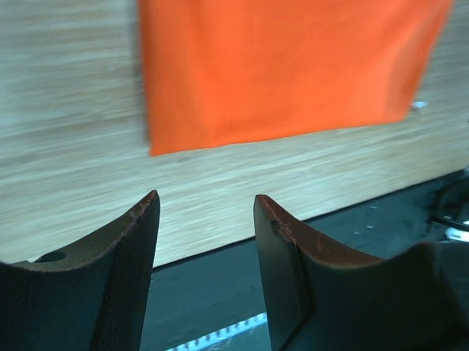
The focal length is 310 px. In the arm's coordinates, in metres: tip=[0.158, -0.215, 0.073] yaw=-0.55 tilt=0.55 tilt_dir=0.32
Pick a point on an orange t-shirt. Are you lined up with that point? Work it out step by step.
Orange t-shirt: pixel (278, 50)
Where the gripper would land: (174, 152)
Offset right in the picture ≈ 0.065 m
Offset up in the picture ≈ 0.061 m
Picture right, in the arm's axes = (cos(yaw), sin(yaw)) = (cos(-0.55), sin(-0.55)) = (0.853, -0.523)
Picture up, in the arm's axes = (-sin(yaw), cos(yaw)) = (0.523, 0.853)
Move = offset right × picture right + offset up × picture up = 0.065 × (0.853, -0.523) + 0.061 × (0.523, 0.853) = (0.087, 0.018) m
Goal = tip + move = (0.158, -0.215) + (0.087, 0.018) = (0.245, -0.197) m
Distance to move = √(0.087² + 0.018²) = 0.089 m
Lined up (within 0.02 m)? 0.089 ≥ 0.02, so no
